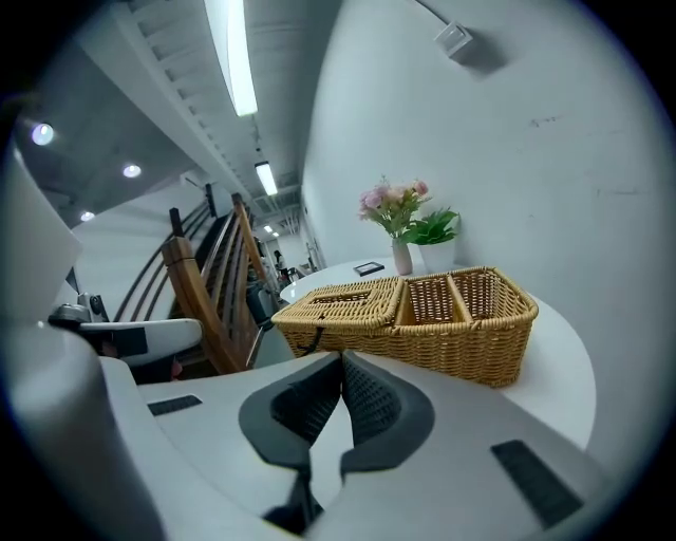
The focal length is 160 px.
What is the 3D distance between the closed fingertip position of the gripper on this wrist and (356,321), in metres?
0.06

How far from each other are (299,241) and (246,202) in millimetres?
1704

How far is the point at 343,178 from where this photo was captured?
114.7cm

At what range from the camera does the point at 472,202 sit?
1.166 feet

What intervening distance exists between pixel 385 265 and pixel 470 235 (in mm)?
387

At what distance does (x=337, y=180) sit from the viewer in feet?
4.21

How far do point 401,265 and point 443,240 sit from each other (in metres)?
0.18

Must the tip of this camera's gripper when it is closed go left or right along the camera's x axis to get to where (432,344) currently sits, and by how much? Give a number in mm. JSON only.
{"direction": "right", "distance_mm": 92}

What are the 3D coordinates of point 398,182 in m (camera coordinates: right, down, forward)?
(0.250, -0.392, 0.620)

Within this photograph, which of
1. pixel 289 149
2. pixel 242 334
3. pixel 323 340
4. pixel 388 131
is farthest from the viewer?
pixel 289 149

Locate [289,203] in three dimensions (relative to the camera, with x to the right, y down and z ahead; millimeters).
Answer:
(-1377, -1878, 4032)

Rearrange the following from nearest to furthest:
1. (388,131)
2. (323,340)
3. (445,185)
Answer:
(323,340) → (445,185) → (388,131)

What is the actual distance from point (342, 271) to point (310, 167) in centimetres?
198.2

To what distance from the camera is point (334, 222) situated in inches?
71.09

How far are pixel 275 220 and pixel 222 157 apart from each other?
2293 mm

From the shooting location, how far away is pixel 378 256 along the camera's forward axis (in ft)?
3.42

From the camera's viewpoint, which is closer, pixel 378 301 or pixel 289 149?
pixel 378 301

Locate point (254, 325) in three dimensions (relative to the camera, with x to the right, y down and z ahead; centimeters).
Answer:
(-120.8, 73.8, 201.8)

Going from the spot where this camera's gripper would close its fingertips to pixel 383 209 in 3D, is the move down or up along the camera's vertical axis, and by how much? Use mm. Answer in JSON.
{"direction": "up", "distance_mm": 246}

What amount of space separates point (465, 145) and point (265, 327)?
9.057ft

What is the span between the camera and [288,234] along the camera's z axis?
4.26 m

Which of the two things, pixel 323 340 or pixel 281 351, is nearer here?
pixel 323 340

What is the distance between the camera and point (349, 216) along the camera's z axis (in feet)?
4.30

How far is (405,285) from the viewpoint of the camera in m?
0.23

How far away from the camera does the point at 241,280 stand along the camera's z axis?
2074mm

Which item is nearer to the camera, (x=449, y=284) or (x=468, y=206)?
(x=449, y=284)

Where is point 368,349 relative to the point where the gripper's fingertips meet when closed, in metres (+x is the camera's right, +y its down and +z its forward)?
(0.036, 0.029, 0.056)
